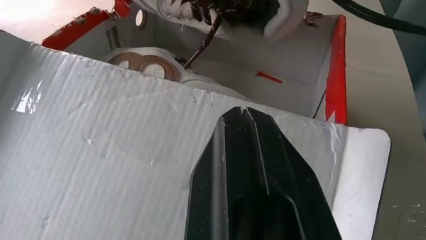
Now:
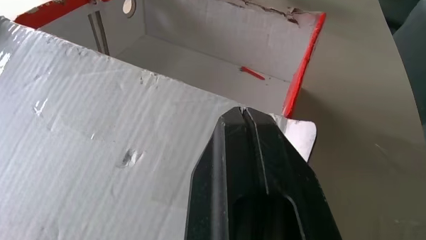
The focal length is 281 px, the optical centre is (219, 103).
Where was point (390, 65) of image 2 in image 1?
[392, 66]
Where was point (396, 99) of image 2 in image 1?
[398, 99]
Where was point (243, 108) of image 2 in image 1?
on the gripper
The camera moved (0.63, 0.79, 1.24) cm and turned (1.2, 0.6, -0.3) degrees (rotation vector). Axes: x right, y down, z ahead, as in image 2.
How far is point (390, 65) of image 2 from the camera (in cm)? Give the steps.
Same point in image 1: (392, 66)
Lens distortion: small
Without the rotation = (392, 66) rotated by (-1.2, -0.6, 0.3) degrees = (388, 73)
Shift in y = 73 − 65 = 8 px, too small to triangulate
Estimated depth ≈ 32.6 cm
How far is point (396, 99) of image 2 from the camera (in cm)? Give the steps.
Same point in image 1: (398, 99)
Lens distortion: small
Without the rotation = (398, 99) rotated by (-1.2, -0.6, 0.3) degrees = (394, 106)
Shift in y = 106 − 99 = 7 px, too small to triangulate
Estimated depth ≈ 28.2 cm
